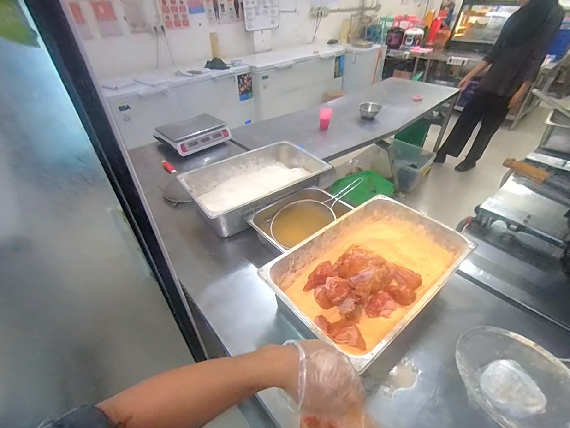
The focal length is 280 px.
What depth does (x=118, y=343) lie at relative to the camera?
71.3 centimetres

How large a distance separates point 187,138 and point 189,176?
40.7 centimetres

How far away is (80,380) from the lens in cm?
67.9

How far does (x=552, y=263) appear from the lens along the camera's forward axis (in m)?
0.892

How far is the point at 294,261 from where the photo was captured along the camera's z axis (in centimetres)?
77.9

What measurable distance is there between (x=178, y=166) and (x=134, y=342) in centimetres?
106.0

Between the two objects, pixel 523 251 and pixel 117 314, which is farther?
pixel 523 251

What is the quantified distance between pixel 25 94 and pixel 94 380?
67.7 centimetres

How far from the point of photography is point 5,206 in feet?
1.756

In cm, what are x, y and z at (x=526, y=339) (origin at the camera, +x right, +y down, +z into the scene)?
(54.4, 28.3, 63.1)

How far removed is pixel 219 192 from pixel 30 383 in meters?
0.847

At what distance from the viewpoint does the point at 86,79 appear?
15.30 inches

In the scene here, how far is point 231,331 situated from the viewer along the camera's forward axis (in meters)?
0.778

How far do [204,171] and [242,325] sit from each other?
0.669 metres

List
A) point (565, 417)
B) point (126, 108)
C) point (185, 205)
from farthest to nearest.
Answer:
1. point (126, 108)
2. point (185, 205)
3. point (565, 417)

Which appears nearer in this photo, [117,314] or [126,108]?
[117,314]

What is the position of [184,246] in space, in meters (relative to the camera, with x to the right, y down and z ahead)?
(-0.484, 0.159, 1.351)

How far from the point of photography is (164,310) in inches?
29.41

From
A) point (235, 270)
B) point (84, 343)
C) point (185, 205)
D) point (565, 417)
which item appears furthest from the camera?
point (185, 205)

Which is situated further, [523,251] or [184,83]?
[184,83]

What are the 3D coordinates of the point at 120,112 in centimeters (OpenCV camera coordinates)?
(-124.4, -76.4, 211.3)

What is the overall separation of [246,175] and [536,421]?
1172 mm

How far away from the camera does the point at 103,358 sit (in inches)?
27.55
